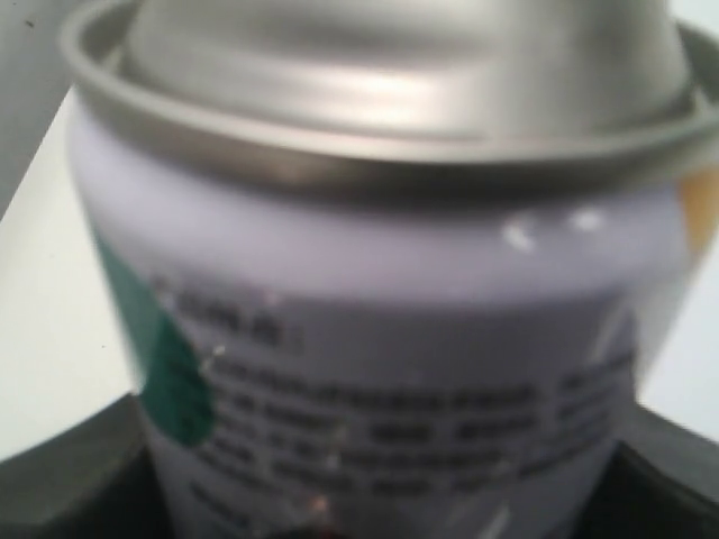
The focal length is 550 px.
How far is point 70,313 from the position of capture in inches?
13.17

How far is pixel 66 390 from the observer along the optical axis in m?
0.32

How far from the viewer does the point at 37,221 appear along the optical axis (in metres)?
0.36

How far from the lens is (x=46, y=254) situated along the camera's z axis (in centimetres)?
35.3

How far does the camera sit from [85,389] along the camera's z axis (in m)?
0.32

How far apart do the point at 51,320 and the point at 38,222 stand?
0.07 m

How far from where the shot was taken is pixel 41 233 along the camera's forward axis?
359 mm

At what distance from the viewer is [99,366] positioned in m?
0.32

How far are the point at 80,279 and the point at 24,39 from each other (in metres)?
0.20

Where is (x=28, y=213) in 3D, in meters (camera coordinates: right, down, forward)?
(-0.217, -0.020, 0.368)

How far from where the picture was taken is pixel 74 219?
0.35 m

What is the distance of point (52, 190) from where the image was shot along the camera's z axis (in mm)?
363

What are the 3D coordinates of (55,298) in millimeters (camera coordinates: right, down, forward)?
(-185, 33, 342)

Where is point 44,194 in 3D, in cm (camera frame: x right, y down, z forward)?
(-20.5, -3.3, 36.5)
